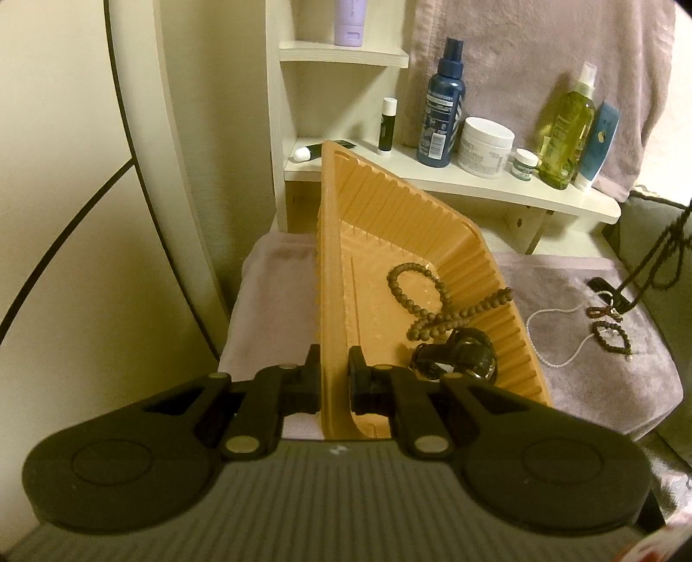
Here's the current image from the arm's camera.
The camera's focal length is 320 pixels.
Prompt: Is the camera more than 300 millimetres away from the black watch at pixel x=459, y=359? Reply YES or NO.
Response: NO.

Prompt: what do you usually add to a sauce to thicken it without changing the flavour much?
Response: a cornstarch slurry

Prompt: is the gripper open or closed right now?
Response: open just a little

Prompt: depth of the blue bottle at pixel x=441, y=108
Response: 297 millimetres.

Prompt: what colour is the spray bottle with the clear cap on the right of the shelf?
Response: it's a yellowish green.

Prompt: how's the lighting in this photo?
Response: it's a bit dim with a warm, yellowish tint, but things are still easy to make out.

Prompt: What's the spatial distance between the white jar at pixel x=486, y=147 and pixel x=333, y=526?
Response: 373 millimetres.

